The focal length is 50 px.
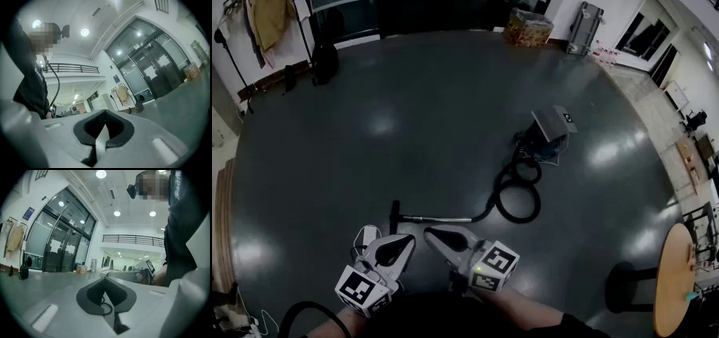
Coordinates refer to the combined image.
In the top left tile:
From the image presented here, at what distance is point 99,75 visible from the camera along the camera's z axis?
2.98m

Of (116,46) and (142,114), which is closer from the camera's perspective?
(142,114)

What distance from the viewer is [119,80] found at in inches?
103.38

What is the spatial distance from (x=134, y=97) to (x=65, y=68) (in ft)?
12.86

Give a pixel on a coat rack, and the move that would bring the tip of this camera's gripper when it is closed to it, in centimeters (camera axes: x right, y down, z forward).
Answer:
(122,93), offset (81.7, 36.7, 217.3)

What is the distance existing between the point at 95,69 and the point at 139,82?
282.0 cm

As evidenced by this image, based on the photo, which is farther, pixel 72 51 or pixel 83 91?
pixel 83 91

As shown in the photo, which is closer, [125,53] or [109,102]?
[125,53]

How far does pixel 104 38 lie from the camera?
2.57m

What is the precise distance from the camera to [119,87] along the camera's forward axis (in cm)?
243.5

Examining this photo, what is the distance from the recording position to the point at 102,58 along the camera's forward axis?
321.6cm

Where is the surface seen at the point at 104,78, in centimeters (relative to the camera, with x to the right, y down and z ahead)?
(-4.7, -39.3, 325.1)

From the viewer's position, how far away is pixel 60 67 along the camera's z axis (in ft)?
6.34

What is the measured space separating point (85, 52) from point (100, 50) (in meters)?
1.10

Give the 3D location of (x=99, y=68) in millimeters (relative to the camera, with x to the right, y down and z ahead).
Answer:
(-409, -1125, 3502)

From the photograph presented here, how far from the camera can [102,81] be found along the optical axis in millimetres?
3198

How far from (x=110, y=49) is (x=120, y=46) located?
2.509 feet

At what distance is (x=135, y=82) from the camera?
2328 mm
